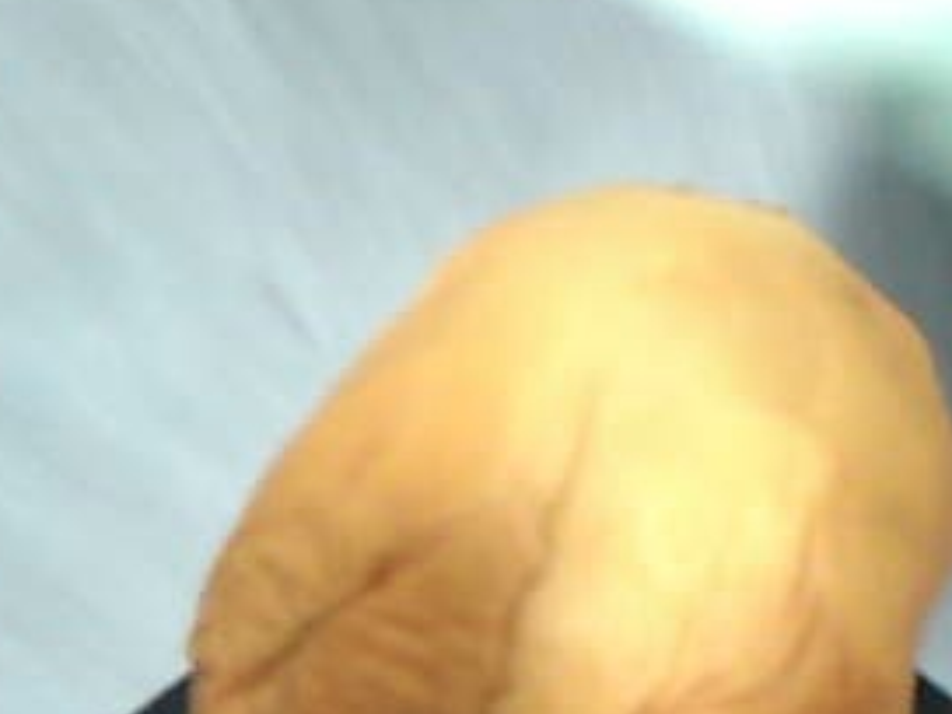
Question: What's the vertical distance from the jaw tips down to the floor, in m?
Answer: 0.093 m

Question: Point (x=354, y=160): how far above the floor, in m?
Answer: 0.000 m

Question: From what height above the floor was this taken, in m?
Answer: 0.209 m

